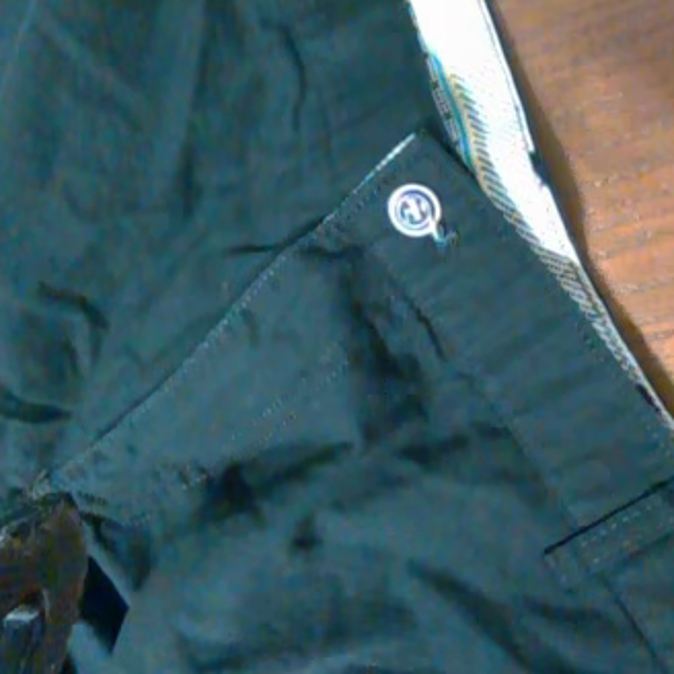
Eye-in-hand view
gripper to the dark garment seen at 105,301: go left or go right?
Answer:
Left.
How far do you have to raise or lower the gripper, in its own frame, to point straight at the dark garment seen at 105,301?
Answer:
Down by 3.8 cm.
